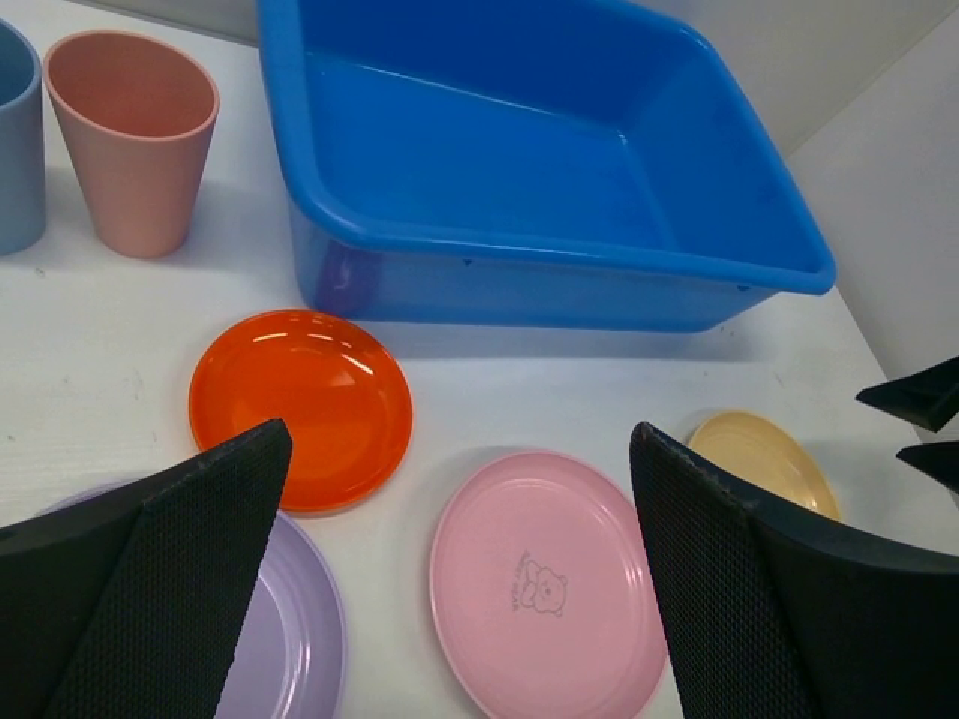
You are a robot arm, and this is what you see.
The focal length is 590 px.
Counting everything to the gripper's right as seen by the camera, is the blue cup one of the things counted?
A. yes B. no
B. no
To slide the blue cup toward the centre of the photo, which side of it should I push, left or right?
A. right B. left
B. left
